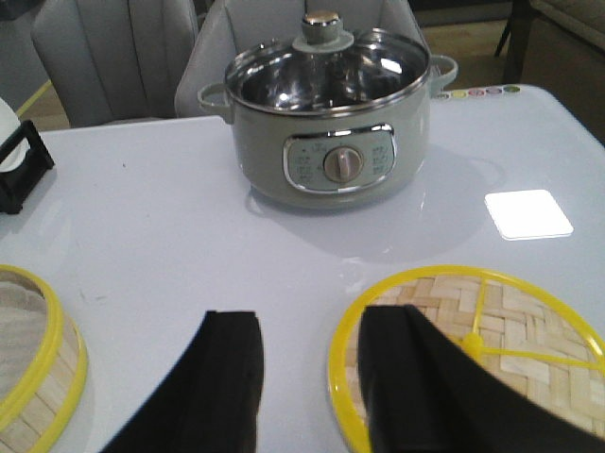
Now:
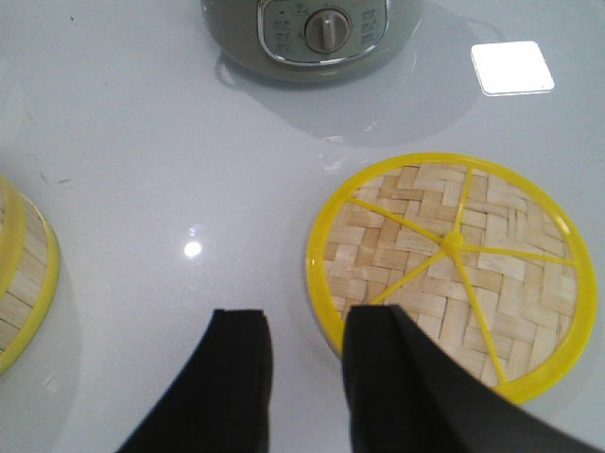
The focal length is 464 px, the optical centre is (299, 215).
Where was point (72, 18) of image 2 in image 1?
[124, 165]
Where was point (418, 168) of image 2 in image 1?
[433, 279]
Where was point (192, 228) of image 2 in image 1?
hidden
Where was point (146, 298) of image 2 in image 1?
hidden
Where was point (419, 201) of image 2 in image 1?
[436, 308]
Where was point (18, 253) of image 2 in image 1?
[52, 356]
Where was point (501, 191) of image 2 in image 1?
[516, 299]
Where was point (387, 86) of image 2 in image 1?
[399, 212]
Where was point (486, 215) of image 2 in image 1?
[503, 320]
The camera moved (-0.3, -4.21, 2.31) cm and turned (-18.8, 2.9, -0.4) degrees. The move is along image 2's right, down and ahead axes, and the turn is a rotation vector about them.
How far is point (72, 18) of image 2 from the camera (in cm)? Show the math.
In image 1: (124, 165)
Lens distortion: small
With the camera's turn undone = (124, 165) rotated by (18.8, -2.9, 0.4) degrees = (79, -6)
Shift in y = -6 - 18 = -24 px
Pixels from centre = -6 - 215 = -221 px
Depth = (focal length · move down - pixels from centre · move ahead) / shift = (464 · (-4.21) - (-221) · 2.31) / (-24) = (-1953.44 - (-510.51)) / (-24) = -1442.93 / (-24) = 60.1 cm
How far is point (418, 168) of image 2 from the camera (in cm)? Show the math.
In image 1: (433, 279)
Lens distortion: small
With the camera's turn undone = (433, 279) rotated by (18.8, -2.9, 0.4) degrees = (409, 126)
Shift in y = 126 - 168 = -42 px
Pixels from centre = 126 - 215 = -89 px
Depth = (focal length · move down - pixels from centre · move ahead) / shift = (464 · (-4.21) - (-89) · 2.31) / (-42) = (-1953.44 - (-205.59)) / (-42) = -1747.85 / (-42) = 41.6 cm
